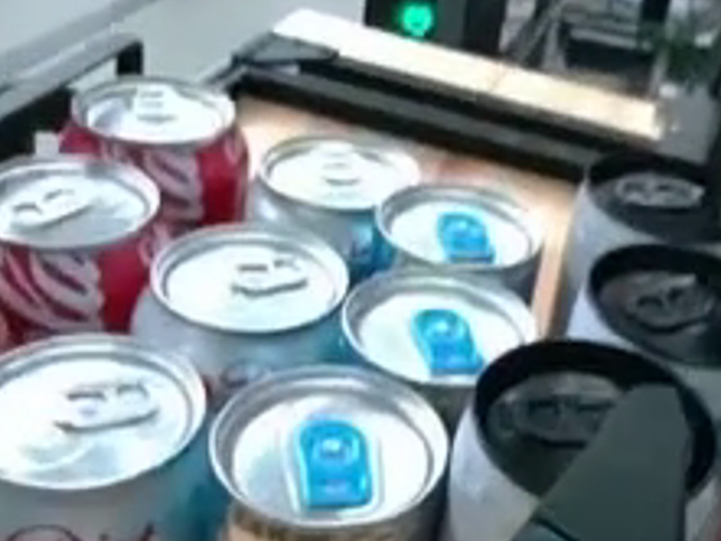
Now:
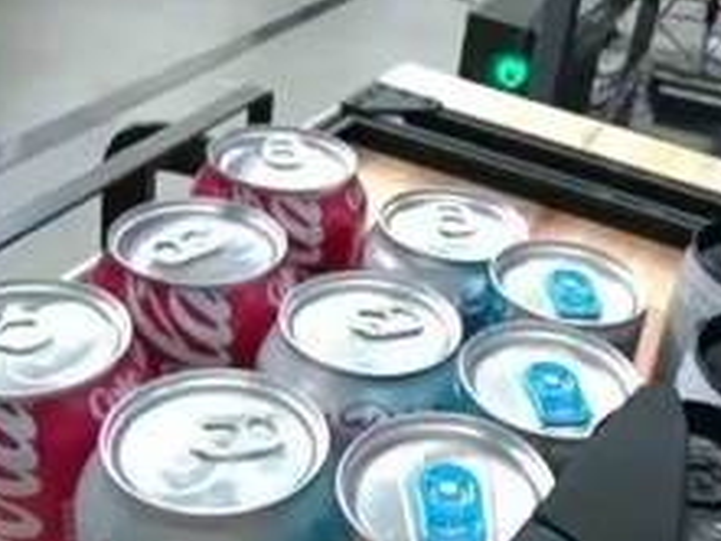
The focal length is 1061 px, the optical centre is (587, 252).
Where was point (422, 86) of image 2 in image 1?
[316, 34]
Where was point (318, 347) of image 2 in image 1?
[194, 306]
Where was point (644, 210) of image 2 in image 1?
[548, 150]
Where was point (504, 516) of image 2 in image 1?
[392, 472]
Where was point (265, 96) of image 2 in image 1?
[135, 44]
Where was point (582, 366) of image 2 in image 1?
[473, 311]
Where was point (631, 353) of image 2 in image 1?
[527, 296]
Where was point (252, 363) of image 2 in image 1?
[125, 327]
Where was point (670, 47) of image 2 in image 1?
out of view
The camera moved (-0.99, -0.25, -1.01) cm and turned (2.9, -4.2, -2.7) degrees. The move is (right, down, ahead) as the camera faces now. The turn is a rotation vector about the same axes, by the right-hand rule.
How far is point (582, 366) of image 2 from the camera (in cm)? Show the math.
Same point in image 1: (473, 311)
Lens distortion: small
Corrected for the turn = (473, 311) rotated by (-2.9, 4.2, 2.7) degrees = (547, 361)
Shift in x = 547 − 582 = -35 px
Pixels from centre = 547 − 587 = -40 px
Depth = (focal length × move right − pixels from centre × move ahead) / shift = (1061 × (-0.99) − (-40) × (-1.01)) / (-35) = (-1050.39 − 40.4) / (-35) = -1090.79 / (-35) = 31.2 cm
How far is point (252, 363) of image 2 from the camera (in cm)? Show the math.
Same point in image 1: (125, 327)
Lens distortion: small
Corrected for the turn = (125, 327) rotated by (-2.9, 4.2, 2.7) degrees = (209, 359)
Shift in x = 209 − 252 = -43 px
Pixels from centre = 209 − 587 = -378 px
Depth = (focal length × move right − pixels from centre × move ahead) / shift = (1061 × (-0.99) − (-378) × (-1.01)) / (-43) = (-1050.39 − 381.78) / (-43) = -1432.17 / (-43) = 33.3 cm
